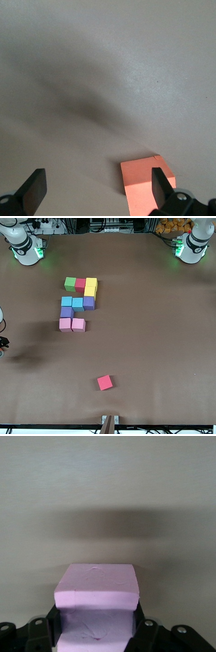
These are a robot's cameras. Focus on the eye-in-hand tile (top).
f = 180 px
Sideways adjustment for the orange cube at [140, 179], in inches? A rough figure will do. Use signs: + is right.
2
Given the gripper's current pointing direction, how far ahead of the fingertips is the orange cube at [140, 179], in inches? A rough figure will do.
2
